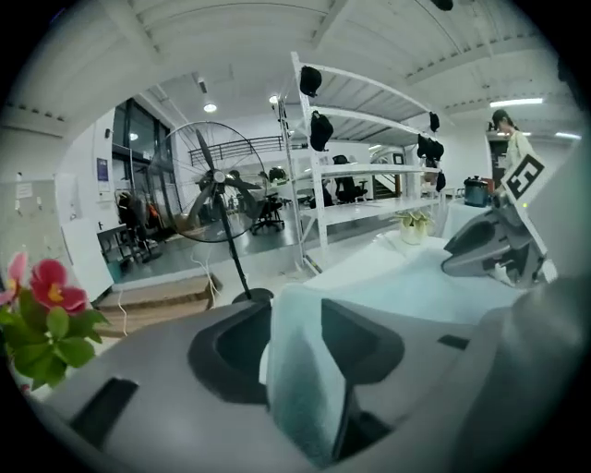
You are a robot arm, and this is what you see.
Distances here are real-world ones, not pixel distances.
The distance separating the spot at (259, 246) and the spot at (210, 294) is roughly 84cm.
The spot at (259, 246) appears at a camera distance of 180cm.
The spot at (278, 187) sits 212cm from the camera.
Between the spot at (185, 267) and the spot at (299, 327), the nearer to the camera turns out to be the spot at (299, 327).
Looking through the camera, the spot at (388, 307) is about 14cm away.
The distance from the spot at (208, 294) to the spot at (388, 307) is 144cm.
